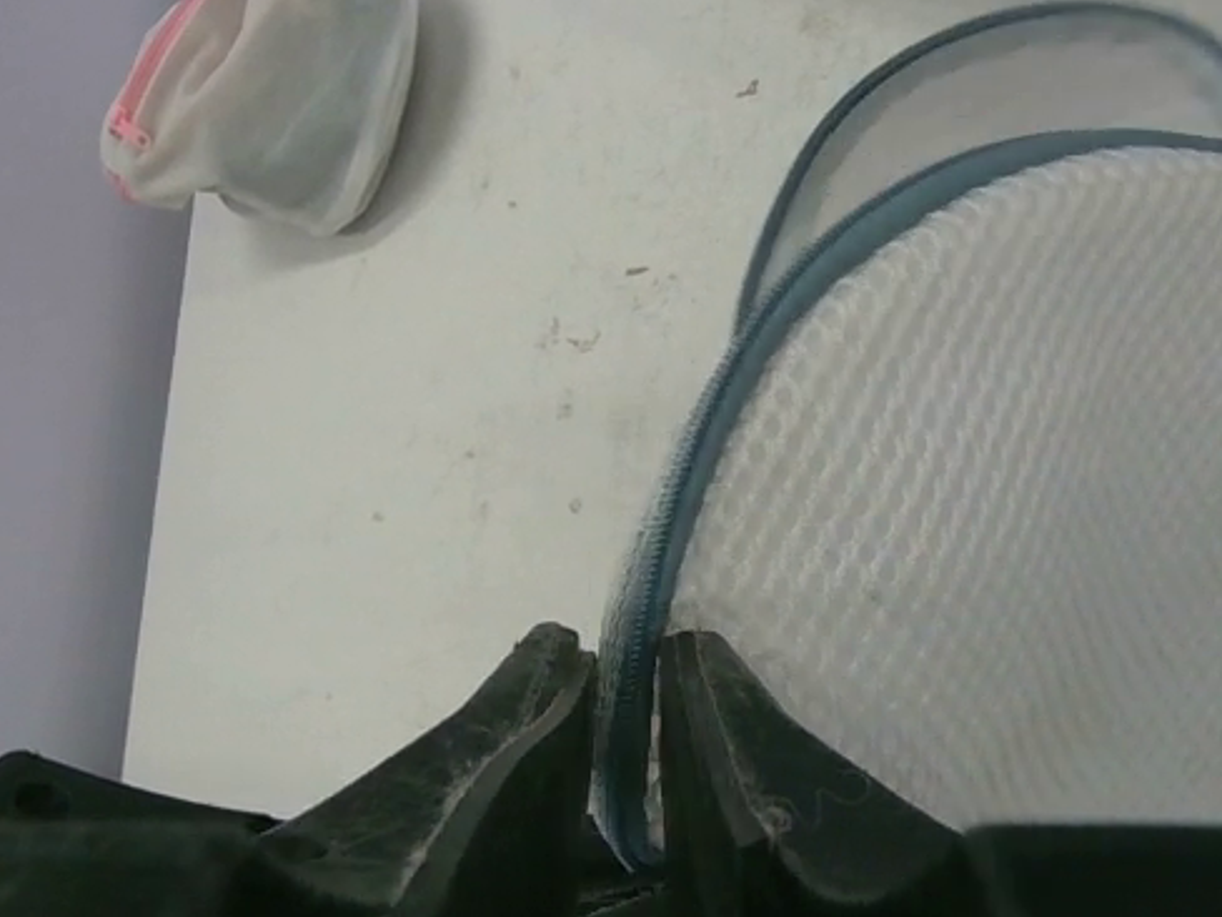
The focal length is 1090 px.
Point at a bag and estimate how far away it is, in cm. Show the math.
Pixel: (264, 96)
Opposite edges: (143, 47), (404, 95)
Size in pixels = √((404 - 143)² + (95 - 47)²) = 265 px
Physical size ≈ 13.0 cm
Distance = focal length × physical size / size in pixels = 1090 × 13.0 / 265 = 53.5 cm
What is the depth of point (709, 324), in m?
0.47
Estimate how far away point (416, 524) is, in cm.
55.8
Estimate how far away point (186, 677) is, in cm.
66.2
